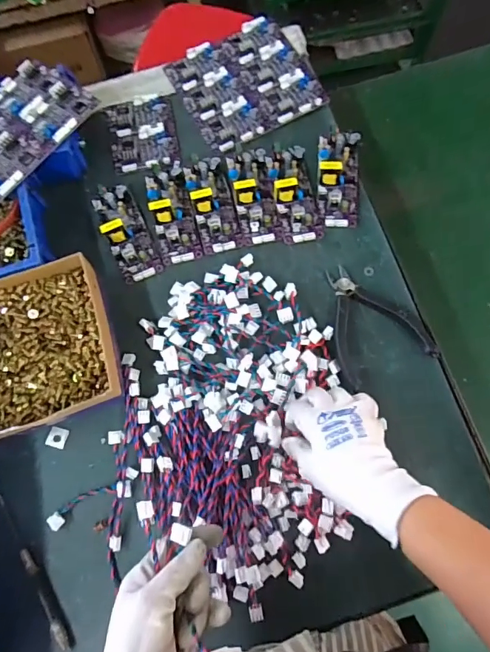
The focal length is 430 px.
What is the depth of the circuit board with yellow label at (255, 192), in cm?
56.1
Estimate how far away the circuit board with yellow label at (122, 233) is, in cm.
55.4
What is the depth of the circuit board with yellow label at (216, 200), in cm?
55.9
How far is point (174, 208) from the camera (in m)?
0.543
